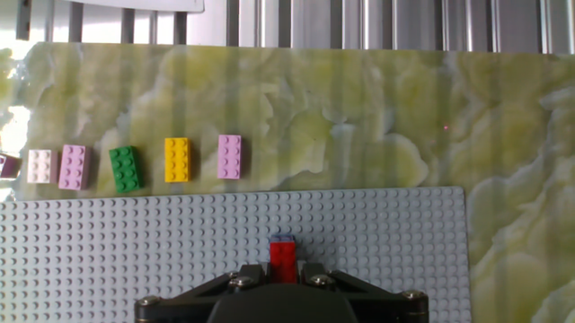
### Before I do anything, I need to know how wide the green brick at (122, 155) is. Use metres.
Probably around 0.018 m.

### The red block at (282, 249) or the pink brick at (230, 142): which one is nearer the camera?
The red block is the nearer one.

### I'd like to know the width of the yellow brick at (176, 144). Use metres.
Just about 0.017 m.

